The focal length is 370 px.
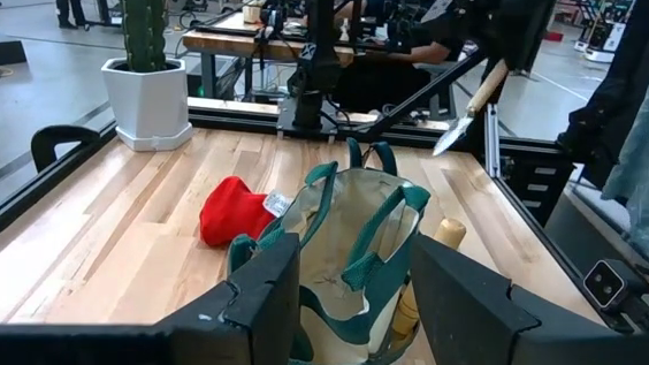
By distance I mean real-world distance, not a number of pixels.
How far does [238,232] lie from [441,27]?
0.355 meters

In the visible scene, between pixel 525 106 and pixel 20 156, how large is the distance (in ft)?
14.773

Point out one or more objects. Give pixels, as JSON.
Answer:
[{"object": "trowel", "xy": [472, 107]}]

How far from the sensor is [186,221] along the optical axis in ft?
1.657

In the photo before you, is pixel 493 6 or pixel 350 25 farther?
pixel 350 25

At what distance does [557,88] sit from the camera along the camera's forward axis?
4894mm

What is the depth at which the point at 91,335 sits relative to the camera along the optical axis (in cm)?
3.5

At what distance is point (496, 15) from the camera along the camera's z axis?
0.448 m

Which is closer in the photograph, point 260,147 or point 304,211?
point 304,211

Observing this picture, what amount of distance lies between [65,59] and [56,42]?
733mm

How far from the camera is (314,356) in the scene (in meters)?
0.225

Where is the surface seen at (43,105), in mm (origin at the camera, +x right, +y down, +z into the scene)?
(-2243, -614, 2943)

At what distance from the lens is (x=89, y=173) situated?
586 mm

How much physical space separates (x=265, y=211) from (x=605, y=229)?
2.595 m

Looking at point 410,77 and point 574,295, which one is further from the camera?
point 410,77

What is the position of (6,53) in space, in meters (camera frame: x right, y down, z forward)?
(-3.109, -1.258, 3.620)

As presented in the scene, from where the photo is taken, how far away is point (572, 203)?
8.333 ft

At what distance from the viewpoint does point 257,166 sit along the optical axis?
0.668 m
